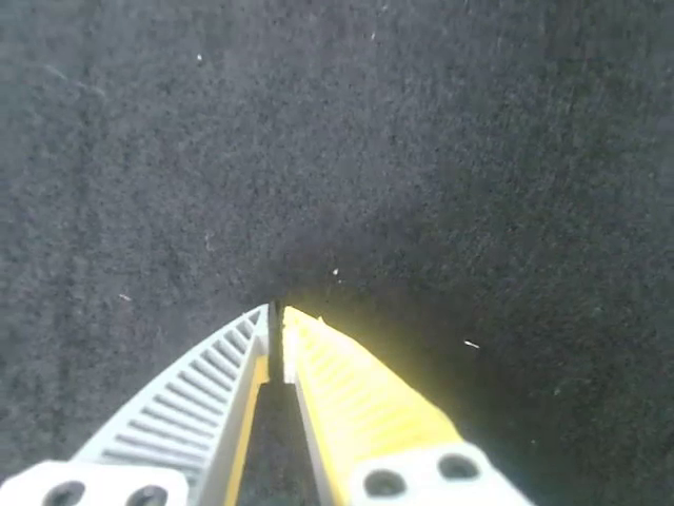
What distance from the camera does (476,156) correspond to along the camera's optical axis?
128 millimetres

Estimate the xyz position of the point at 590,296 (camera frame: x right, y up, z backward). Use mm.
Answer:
(73, -14, -132)

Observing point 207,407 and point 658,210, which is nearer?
point 207,407

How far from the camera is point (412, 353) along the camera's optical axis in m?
0.135

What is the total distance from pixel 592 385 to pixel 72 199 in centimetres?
15.4

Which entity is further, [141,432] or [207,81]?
[207,81]

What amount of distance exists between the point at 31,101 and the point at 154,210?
0.145 ft

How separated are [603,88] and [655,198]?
33mm

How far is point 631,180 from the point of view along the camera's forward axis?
128 mm

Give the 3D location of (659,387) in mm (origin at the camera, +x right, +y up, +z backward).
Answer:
(94, -40, -135)

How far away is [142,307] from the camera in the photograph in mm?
134

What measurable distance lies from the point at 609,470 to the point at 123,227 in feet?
0.507

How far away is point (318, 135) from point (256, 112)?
0.059 ft

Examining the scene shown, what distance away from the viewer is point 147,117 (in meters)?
0.131

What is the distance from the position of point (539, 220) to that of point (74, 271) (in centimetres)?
12.8

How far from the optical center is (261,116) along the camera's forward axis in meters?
0.130

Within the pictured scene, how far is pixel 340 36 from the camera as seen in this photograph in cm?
12.6

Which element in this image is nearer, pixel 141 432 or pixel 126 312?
pixel 141 432

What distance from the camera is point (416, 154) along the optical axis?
0.423 ft

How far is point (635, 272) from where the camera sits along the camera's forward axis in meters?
0.131

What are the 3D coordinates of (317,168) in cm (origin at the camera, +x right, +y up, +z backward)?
(-0.2, 2.1, -13.0)
